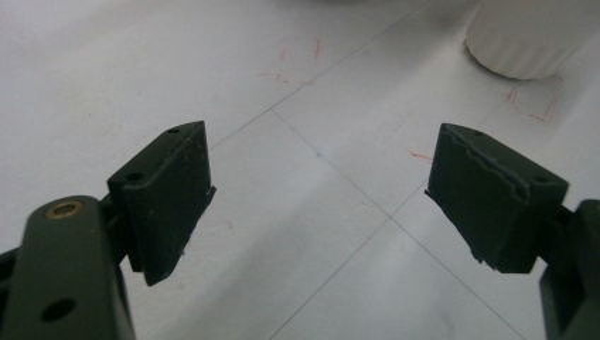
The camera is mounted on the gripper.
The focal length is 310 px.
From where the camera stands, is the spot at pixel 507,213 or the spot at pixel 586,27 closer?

The spot at pixel 507,213.

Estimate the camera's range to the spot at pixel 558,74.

About 201 mm.

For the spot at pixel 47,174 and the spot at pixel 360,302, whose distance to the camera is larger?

The spot at pixel 47,174.

